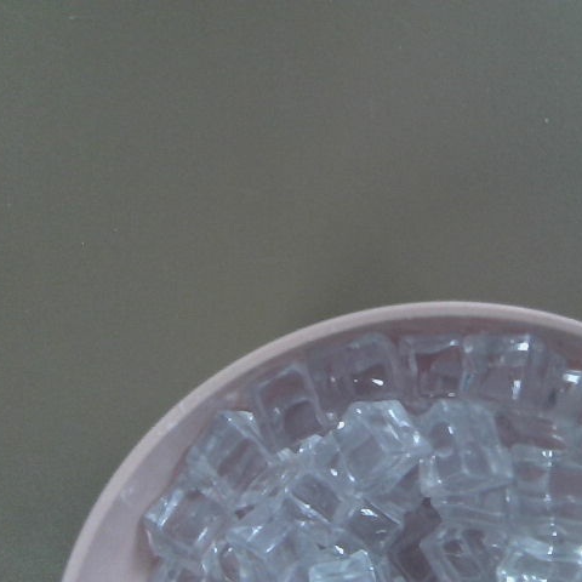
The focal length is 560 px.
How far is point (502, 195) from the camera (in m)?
0.23
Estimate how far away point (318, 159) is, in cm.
23.0
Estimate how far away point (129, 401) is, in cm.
23.4
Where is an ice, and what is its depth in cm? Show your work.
Position in the image: (469, 461)
Opposite edges: (455, 400), (468, 492)
Apparent span = √((468 - 455)² + (492 - 400)²) = 93 px
Actual span ≈ 2.9 cm
Distance from the camera = focal length × actual span / apparent span = 560 × 2.9 / 93 = 17.5 cm
